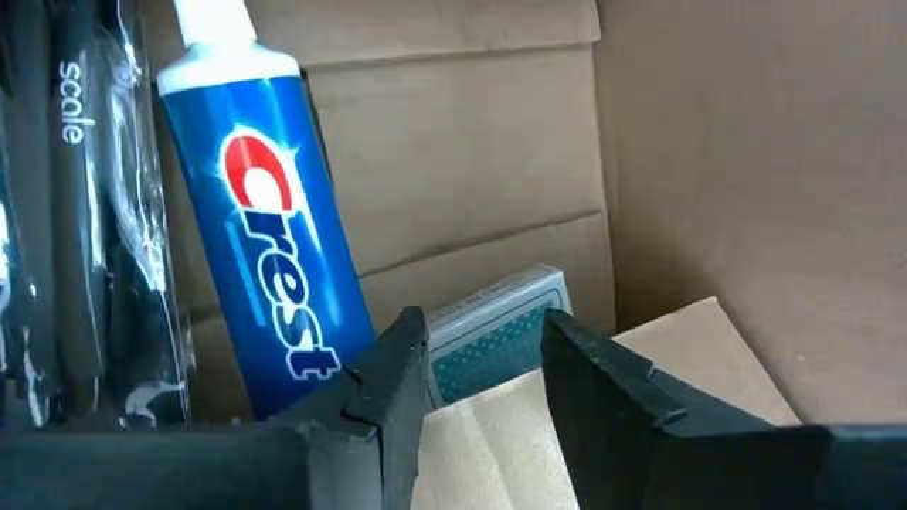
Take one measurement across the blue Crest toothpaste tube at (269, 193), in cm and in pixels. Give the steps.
True span ≈ 3.5 cm
Opposite edges: (196, 215), (329, 177)
Span in pixels = √((329 − 196)² + (215 − 177)²) = 138 px
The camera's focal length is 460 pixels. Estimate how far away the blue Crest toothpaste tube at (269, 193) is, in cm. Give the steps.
Depth = focal length × true span ÷ span in pixels = 460 × 3.5 ÷ 138 = 11.7 cm
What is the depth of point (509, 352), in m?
0.17
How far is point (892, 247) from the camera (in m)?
0.12
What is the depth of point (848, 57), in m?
0.12
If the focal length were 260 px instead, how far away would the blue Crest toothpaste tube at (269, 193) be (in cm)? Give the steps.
Depth = focal length × true span ÷ span in pixels = 260 × 3.5 ÷ 138 = 6.6 cm
